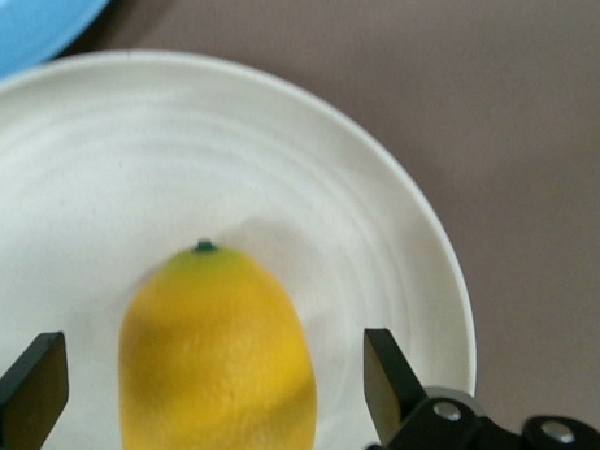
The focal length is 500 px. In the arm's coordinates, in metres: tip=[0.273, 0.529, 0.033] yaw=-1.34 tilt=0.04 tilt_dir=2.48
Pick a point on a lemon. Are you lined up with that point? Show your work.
Lemon: pixel (214, 362)
Where the gripper would land: (215, 338)
Error right in the image ≈ 0.002 m
Error up in the image ≈ 0.005 m (measured in the arm's xy plane; from this camera angle, the point appears below the landing spot)
Image right, in the arm's axes = (cos(yaw), sin(yaw)) = (cos(-1.34), sin(-1.34)) = (0.229, -0.973)
Image up, in the arm's axes = (-sin(yaw), cos(yaw)) = (0.973, 0.229)
Move = error right × image right + error up × image up = 0.002 × (0.229, -0.973) + 0.005 × (0.973, 0.229) = (0.005, -0.001) m
Target = tip + move = (0.273, 0.529) + (0.005, -0.001) = (0.278, 0.528) m
Distance to move = √(0.005² + (-0.001)²) = 0.005 m
Lined up (within 0.02 m)? 0.005 < 0.02, so yes
